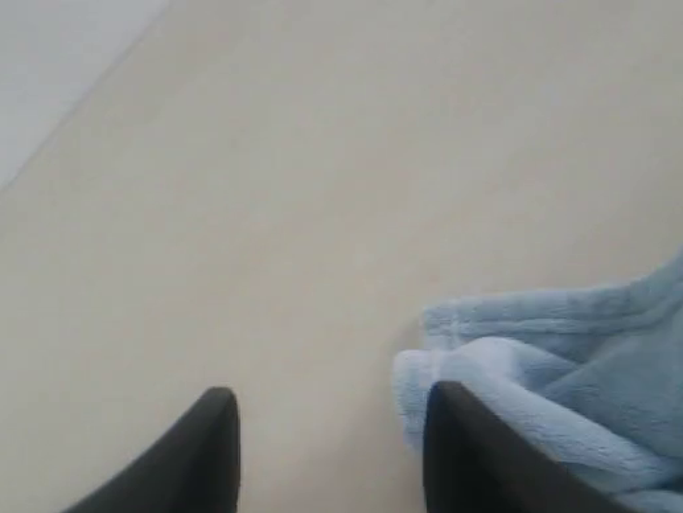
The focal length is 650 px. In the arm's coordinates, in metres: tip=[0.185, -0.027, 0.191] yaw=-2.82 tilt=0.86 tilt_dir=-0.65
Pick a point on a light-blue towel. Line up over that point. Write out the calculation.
Light-blue towel: pixel (625, 384)
Spot straight below the gripper: (600, 486)
Offset right in the picture ~ 0.022 m
Offset up in the picture ~ 0.038 m
Picture right, in the arm's axes = (cos(yaw), sin(yaw)) = (cos(-2.82), sin(-2.82)) = (-0.949, -0.316)
Picture up, in the arm's axes = (-sin(yaw), cos(yaw)) = (0.316, -0.949)
Move = offset right * picture right + offset up * picture up = 0.022 * (-0.949, -0.316) + 0.038 * (0.316, -0.949) = (-0.009, -0.043) m
New position = tip + move = (0.185, -0.027) + (-0.009, -0.043) = (0.176, -0.070) m
Length of the move = sqrt((-0.009)**2 + (-0.043)**2) = 0.044 m
Lined up before the move (within 0.02 m)? 0.044 >= 0.02, so no
